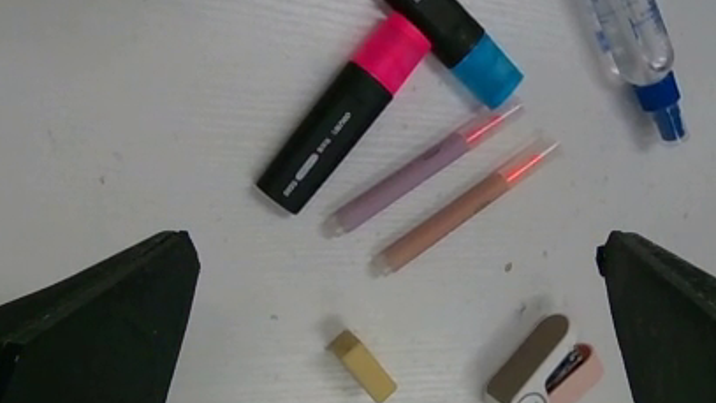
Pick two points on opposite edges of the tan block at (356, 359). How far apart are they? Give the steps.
Real span ~ 3.8 cm
Edges: (336, 337), (389, 396)
Span in the image = sqrt((389 - 336)**2 + (396 - 337)**2) = 79 px
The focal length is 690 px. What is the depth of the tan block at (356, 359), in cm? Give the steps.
Distance = focal length * real span / span in the image = 690 * 3.8 / 79 = 33.2 cm
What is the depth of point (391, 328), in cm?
35.3
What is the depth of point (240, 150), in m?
0.314
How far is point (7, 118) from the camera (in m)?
0.276
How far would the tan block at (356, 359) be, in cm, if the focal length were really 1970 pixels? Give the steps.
Distance = focal length * real span / span in the image = 1970 * 3.8 / 79 = 94.8 cm
